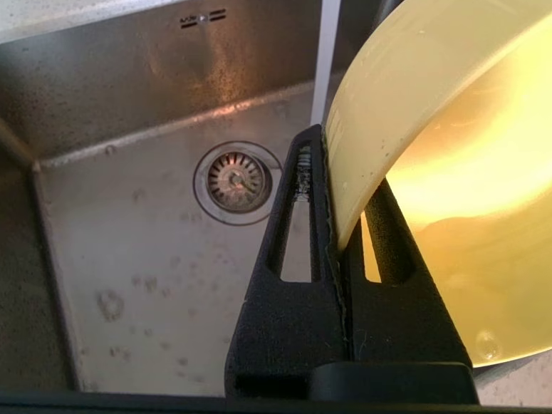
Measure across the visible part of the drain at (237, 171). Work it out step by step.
True size: about 10.9 cm
Edge pixels: (223, 221), (246, 141)
Size in pixels = sqrt((246 - 223)^2 + (221 - 141)^2) = 83 px
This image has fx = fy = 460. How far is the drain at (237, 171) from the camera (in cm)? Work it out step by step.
Distance = focal length * true size / size in pixels = 460 * 10.9 / 83 = 60.4 cm
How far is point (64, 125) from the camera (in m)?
0.51
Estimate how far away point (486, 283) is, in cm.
16.2
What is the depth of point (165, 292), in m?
0.54
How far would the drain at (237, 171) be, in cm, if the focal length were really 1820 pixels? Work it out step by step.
Distance = focal length * true size / size in pixels = 1820 * 10.9 / 83 = 239.0 cm
